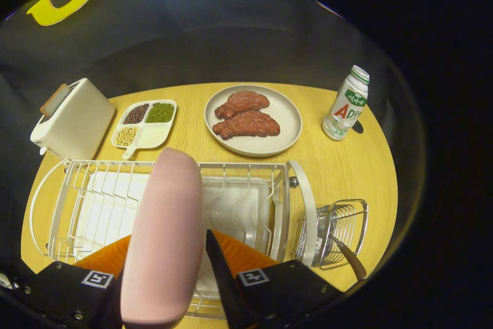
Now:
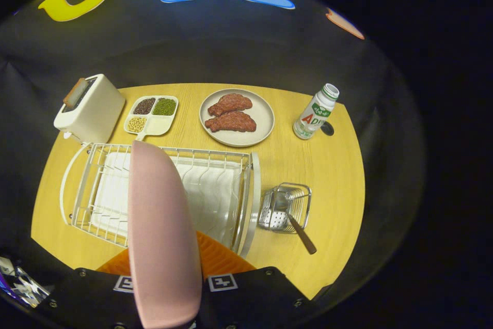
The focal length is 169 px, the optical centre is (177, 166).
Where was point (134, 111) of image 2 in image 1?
[125, 121]
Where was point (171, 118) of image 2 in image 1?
[168, 125]
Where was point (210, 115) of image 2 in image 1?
[218, 119]
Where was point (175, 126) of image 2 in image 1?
[174, 135]
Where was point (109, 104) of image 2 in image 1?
[94, 113]
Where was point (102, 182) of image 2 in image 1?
[84, 209]
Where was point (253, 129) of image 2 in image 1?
[277, 131]
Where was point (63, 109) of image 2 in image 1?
[41, 120]
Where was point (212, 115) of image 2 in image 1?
[221, 118]
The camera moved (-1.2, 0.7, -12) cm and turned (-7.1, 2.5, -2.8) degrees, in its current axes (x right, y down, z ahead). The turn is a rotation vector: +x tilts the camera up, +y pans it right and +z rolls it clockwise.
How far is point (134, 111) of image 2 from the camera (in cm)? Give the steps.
Same point in image 1: (125, 121)
Lens distortion: too large to triangulate
Depth by eye ≈ 52.8 cm
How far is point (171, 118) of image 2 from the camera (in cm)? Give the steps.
Same point in image 1: (168, 125)
Lens distortion: too large to triangulate
Depth by eye ≈ 47.7 cm
